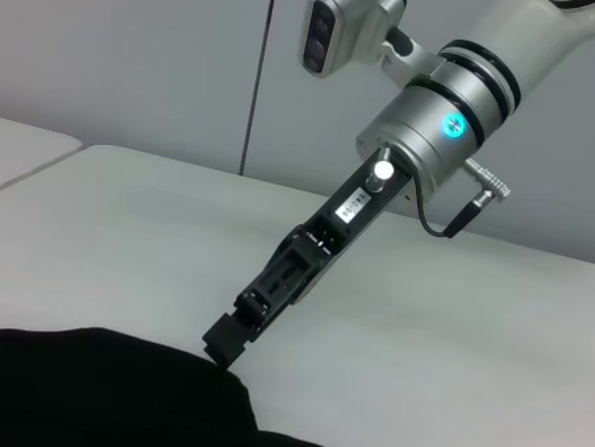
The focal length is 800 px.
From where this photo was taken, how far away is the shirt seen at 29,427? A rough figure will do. I'd estimate 37 cm.
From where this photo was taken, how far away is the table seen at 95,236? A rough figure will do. I'd estimate 63 cm.
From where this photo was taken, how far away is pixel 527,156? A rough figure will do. I'd estimate 83 cm.
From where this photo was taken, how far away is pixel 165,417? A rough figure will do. I'd estimate 40 cm.
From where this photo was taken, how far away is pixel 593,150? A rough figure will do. I'd estimate 82 cm.
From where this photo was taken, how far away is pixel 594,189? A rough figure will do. I'd estimate 83 cm.
